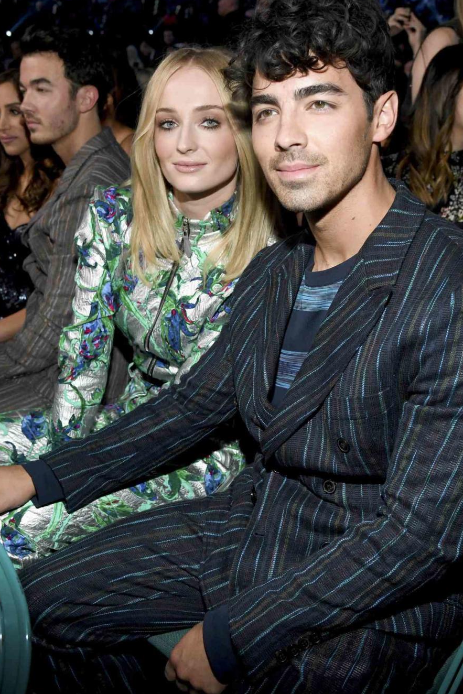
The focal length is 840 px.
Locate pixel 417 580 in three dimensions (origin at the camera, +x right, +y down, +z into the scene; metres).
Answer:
(0.28, 0.36, 1.28)

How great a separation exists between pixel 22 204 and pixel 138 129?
4.37 feet

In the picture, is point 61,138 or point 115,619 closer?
point 115,619

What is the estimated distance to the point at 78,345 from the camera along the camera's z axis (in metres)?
2.08

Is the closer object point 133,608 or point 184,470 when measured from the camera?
point 133,608

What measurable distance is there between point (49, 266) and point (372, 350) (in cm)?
155

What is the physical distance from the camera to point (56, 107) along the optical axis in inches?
123

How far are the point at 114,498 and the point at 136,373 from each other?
421mm

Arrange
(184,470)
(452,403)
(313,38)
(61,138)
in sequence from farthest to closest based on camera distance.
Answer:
(61,138)
(184,470)
(313,38)
(452,403)

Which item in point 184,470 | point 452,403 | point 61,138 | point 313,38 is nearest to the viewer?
point 452,403

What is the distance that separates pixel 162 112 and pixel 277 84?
22.2 inches

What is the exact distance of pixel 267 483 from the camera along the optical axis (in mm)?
1567

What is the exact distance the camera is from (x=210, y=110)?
1993 mm

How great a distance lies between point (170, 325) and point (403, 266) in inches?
29.8

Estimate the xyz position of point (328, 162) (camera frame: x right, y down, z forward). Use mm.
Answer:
(171, -327, 1480)

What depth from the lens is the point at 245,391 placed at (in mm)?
1596

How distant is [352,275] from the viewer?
1.44 meters

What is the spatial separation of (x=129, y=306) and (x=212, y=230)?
0.91 ft

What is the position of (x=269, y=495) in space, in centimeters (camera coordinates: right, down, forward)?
(7, 27, 155)

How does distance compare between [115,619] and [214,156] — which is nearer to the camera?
[115,619]

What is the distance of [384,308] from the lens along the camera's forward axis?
138 cm

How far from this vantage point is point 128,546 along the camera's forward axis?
1618 millimetres

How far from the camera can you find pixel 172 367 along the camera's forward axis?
81.3 inches
